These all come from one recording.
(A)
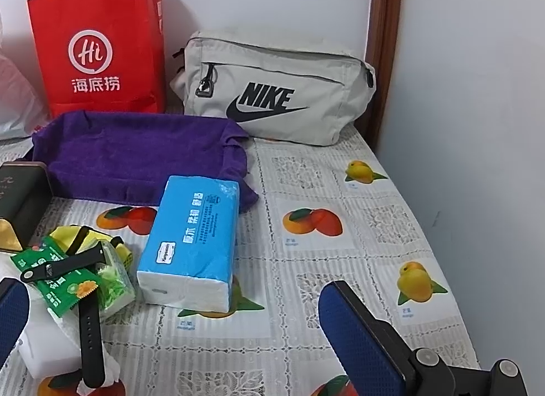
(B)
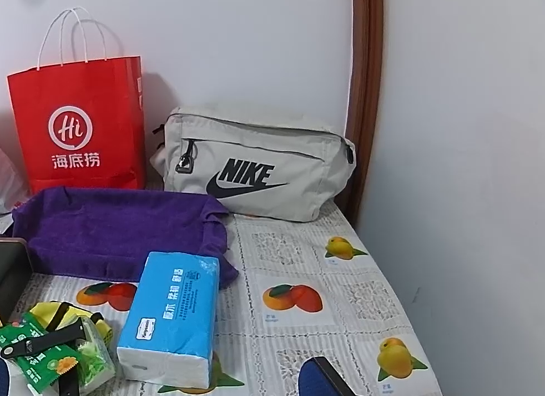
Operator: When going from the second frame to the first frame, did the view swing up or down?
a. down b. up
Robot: a. down
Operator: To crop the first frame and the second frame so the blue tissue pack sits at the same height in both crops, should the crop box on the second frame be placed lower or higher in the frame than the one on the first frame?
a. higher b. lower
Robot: b. lower
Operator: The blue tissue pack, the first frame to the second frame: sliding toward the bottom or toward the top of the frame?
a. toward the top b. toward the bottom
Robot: b. toward the bottom
